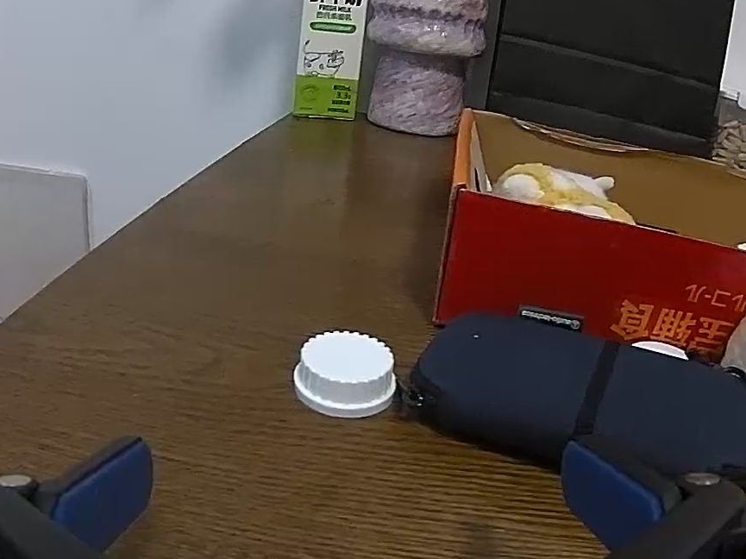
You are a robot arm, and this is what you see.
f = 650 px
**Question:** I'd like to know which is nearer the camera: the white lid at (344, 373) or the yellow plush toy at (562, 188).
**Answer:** the white lid

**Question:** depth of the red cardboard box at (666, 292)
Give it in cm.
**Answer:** about 28.7 cm

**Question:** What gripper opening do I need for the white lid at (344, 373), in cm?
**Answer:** about 4.2 cm

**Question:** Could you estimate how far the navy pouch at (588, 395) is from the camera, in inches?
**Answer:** about 8.8 in

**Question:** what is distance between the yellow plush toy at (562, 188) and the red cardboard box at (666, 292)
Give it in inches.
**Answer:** about 4.6 in

